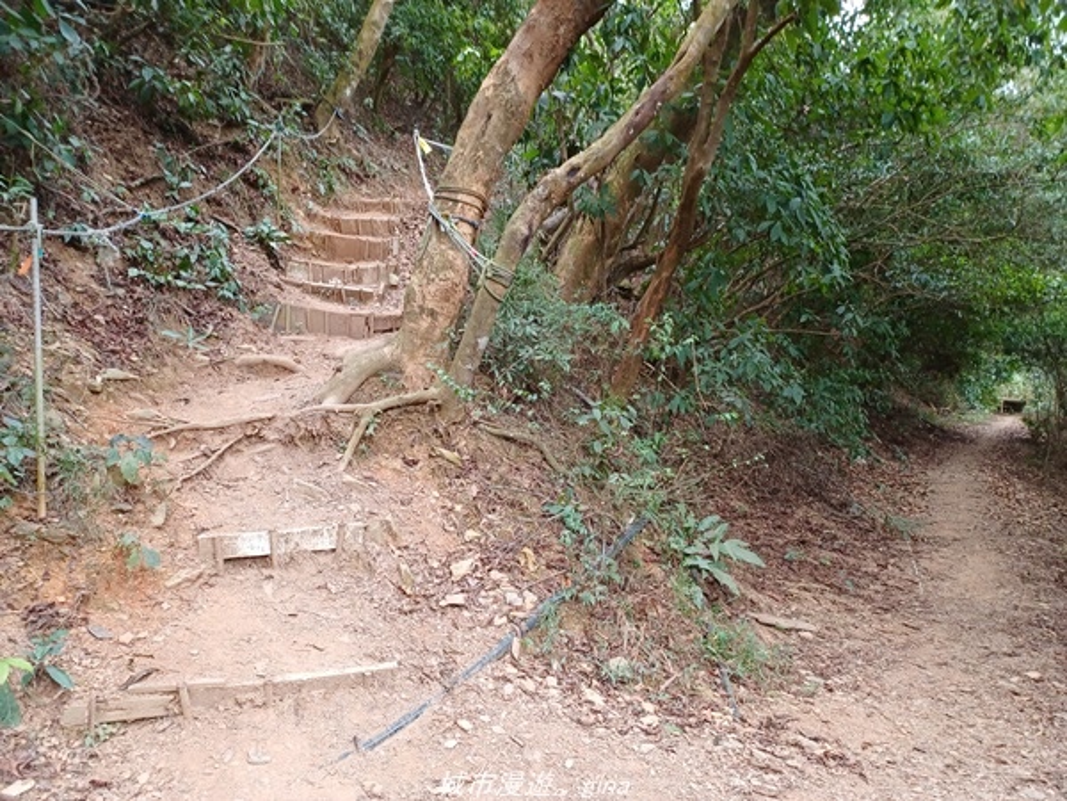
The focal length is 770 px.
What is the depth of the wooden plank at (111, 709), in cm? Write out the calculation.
Opposite edges: (60, 716), (176, 705)
Actual size ≈ 43.0 cm
Apparent size = sqrt((176 - 60)^2 + (716 - 705)^2) = 117 px
Depth = focal length * actual size / apparent size = 770 * 43.0 / 117 = 283.0 cm
